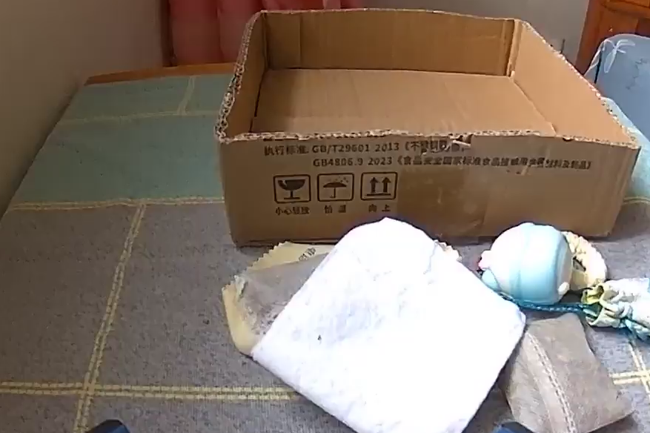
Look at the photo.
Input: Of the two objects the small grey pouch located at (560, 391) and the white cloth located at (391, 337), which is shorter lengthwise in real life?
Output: small grey pouch
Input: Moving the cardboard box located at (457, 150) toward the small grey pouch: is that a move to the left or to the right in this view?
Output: right
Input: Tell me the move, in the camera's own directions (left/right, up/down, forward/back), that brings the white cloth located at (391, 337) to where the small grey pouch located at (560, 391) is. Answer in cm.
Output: right by 8, down by 3, back by 2
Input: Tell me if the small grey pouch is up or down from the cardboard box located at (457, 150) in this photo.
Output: down
